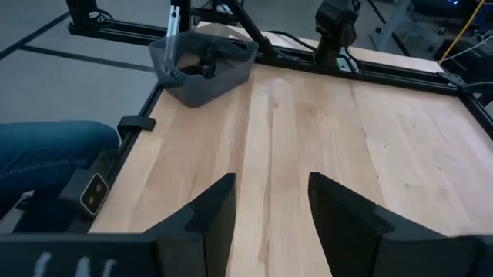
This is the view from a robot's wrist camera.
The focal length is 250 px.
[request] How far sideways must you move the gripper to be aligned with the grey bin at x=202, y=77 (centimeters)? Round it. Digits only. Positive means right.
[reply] -9
